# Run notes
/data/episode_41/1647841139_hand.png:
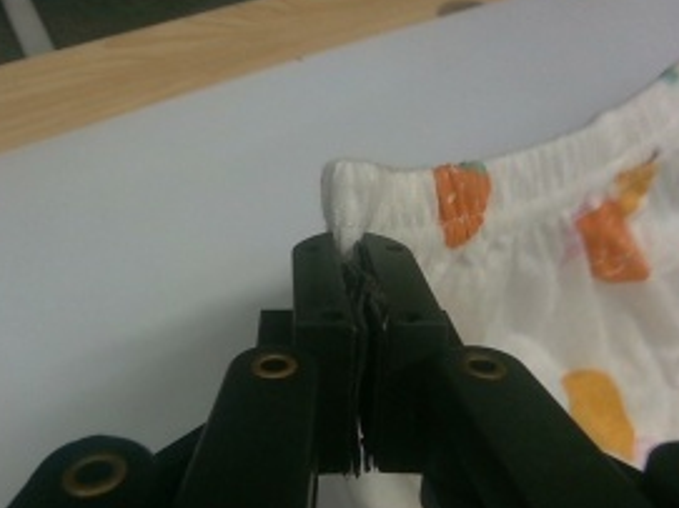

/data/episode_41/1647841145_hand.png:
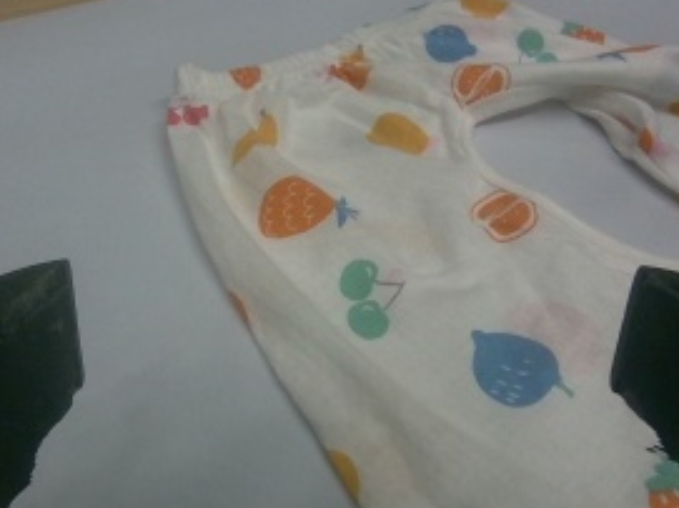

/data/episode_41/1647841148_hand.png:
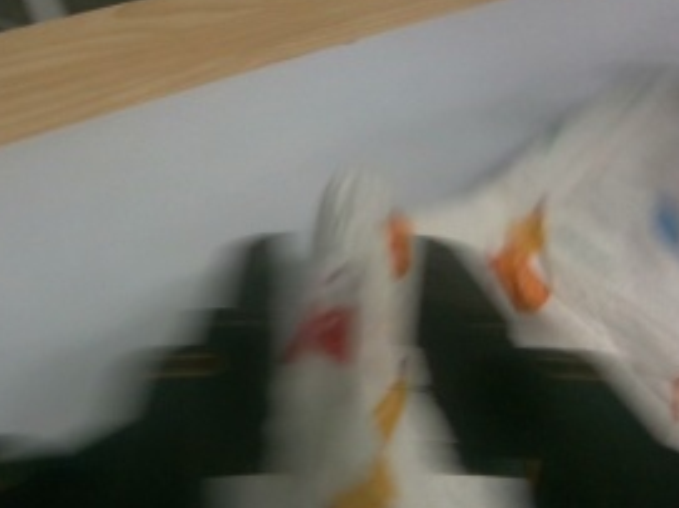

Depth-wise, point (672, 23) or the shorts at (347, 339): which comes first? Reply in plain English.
the shorts at (347, 339)
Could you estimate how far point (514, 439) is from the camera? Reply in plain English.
Looks like 6.9 cm.
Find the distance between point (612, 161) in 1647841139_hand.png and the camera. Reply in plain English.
Approximately 19.3 cm.
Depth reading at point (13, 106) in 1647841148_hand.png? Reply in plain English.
Somewhere near 23.0 cm.
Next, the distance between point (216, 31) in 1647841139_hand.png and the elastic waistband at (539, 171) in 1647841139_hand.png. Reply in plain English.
Around 24.3 cm, point to point.
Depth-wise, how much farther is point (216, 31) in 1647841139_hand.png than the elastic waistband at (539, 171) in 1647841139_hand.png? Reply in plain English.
by 15.8 cm
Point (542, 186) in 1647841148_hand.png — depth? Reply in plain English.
About 21.1 cm from the camera.
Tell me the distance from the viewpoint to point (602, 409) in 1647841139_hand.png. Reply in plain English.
17.7 cm from the camera.
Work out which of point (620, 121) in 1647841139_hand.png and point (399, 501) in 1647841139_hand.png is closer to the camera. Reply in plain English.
Point (399, 501) in 1647841139_hand.png is closest.
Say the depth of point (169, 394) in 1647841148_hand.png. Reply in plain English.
Point (169, 394) in 1647841148_hand.png sits about 6.7 cm away.
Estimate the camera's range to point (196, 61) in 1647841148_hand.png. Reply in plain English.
Looks like 26.2 cm.
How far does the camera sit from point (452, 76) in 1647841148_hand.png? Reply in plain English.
The depth is 24.6 cm.
